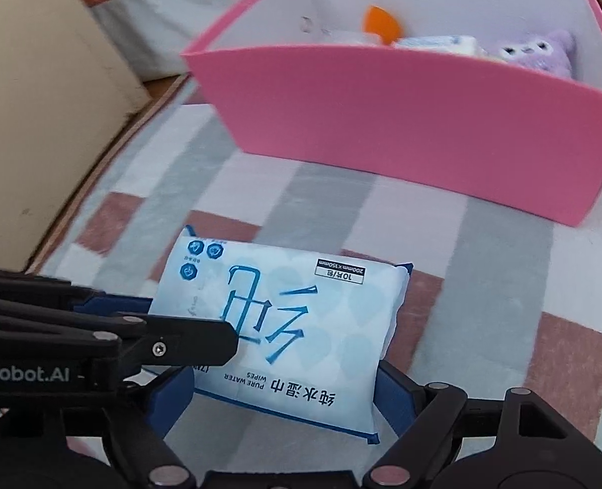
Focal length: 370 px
Find the real distance, not the image one, between pixel 96,303 and the pack seen at 284,317. -> about 0.082 m
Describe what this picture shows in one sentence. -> A black robotic gripper is at a white and blue packet on a checked cloth, with a pink box holding a few small items behind it.
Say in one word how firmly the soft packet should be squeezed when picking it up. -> Gently
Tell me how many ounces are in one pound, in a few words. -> 16 ounces
What's the range from the camera to the pack seen at 284,317? -> about 0.140 m
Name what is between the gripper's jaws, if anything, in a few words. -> a pack of wet wipes
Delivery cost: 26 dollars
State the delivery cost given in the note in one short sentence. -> The delivery cost is 26 dollars.
